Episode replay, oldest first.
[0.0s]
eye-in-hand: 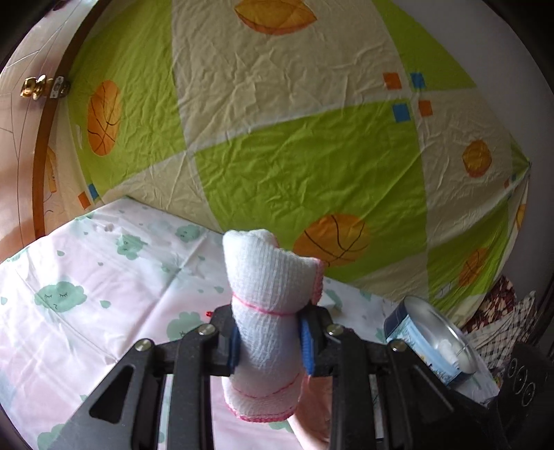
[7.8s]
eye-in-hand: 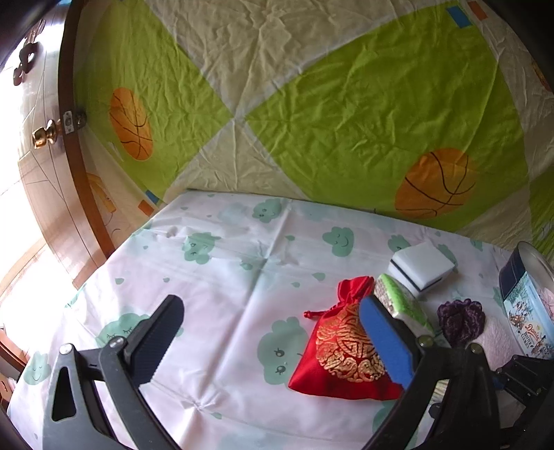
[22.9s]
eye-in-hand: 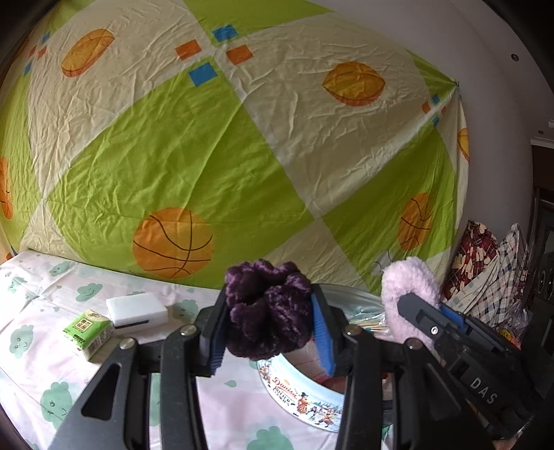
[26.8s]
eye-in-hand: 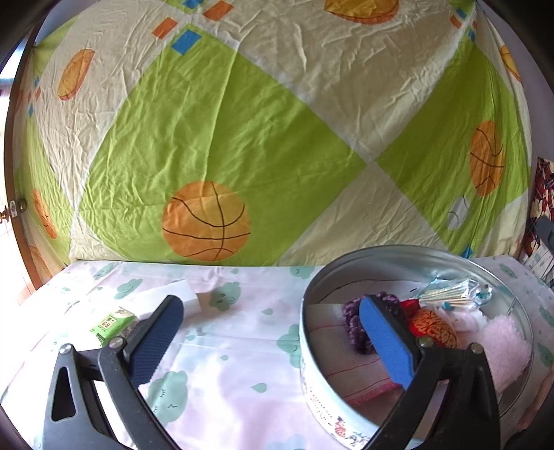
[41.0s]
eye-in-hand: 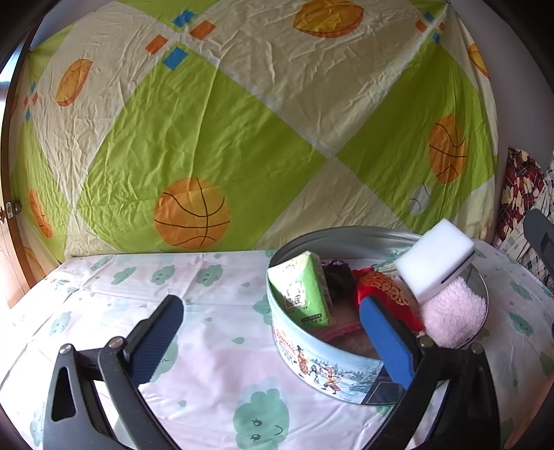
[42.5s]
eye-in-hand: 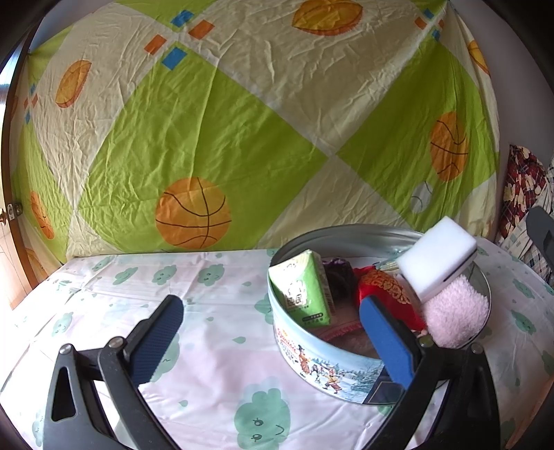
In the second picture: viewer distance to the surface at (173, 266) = 23.2 centimetres
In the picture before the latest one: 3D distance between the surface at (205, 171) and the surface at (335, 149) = 22.0 centimetres
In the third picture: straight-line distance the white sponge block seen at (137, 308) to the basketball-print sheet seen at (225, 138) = 28.5 centimetres
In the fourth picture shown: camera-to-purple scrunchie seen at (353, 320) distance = 15.2 centimetres
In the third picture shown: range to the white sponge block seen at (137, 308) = 24.4 centimetres
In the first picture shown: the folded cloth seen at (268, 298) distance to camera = 8.1 centimetres
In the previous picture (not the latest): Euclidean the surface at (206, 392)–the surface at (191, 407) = 2.2 centimetres
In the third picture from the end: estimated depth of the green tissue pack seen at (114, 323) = 19.1 centimetres
